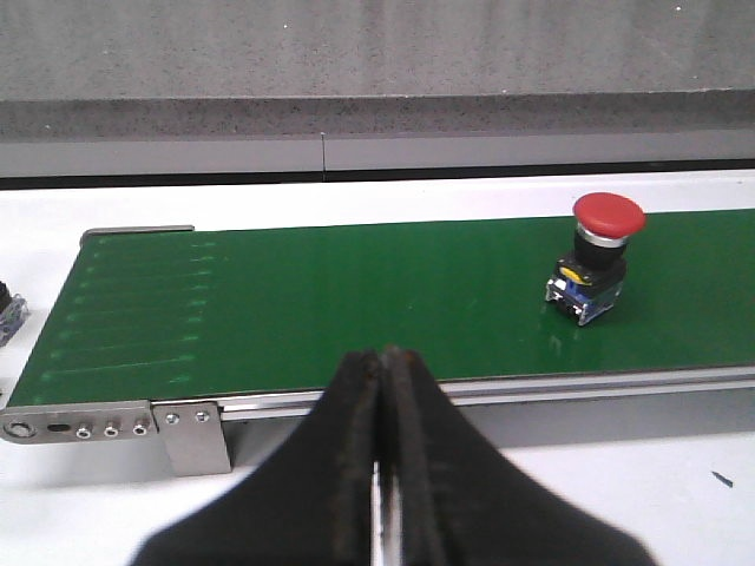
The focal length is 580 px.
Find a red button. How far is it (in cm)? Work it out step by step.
Position in the image: (609, 215)
Opposite edges: (576, 215), (644, 215)
Span in pixels = 644 − 576 = 68 px
Actual span ≈ 3.7 cm
Depth = focal length × actual span / span in pixels = 580 × 3.7 / 68 = 31.6 cm
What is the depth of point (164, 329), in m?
0.350
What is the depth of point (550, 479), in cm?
35.6
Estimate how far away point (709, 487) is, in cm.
35.2
